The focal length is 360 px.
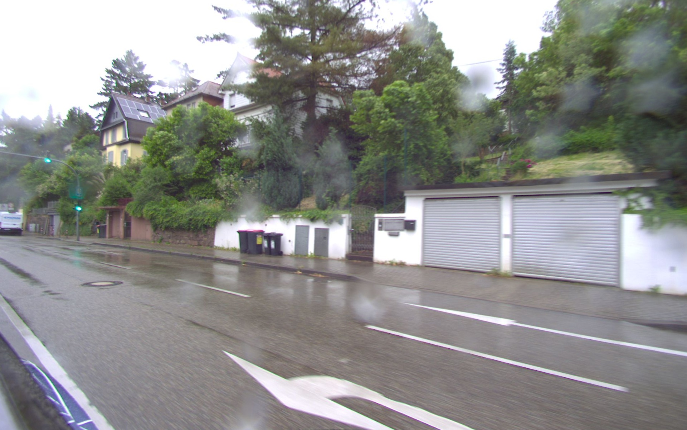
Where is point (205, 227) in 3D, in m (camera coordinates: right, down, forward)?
(-7.12, 0.73, 19.13)

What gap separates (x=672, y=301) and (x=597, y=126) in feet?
60.4

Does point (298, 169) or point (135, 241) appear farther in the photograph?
point (135, 241)

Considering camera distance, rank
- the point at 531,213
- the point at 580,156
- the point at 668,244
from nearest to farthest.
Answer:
the point at 668,244 → the point at 531,213 → the point at 580,156

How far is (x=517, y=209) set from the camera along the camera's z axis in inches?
381

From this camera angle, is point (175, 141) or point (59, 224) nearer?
point (175, 141)

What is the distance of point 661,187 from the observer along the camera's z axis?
7785mm

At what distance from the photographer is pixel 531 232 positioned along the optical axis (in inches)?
372

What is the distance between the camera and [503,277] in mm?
9720

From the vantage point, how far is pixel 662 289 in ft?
24.9

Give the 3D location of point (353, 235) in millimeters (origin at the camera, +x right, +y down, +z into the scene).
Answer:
(583, 820, 13878)

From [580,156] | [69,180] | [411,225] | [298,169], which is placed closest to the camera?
[411,225]

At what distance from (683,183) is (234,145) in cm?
2633

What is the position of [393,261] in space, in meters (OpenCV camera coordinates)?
(1.85, 1.54, 12.04)

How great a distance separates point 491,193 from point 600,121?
1739cm

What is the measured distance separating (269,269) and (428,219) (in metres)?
5.56

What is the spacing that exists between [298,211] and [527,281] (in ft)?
30.4

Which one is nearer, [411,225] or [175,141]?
[411,225]

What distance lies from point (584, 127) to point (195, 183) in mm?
24944

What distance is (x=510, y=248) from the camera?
9.81 metres

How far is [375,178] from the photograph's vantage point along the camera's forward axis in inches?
641

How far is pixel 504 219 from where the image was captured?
9.91m

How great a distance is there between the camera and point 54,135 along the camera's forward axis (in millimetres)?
55539
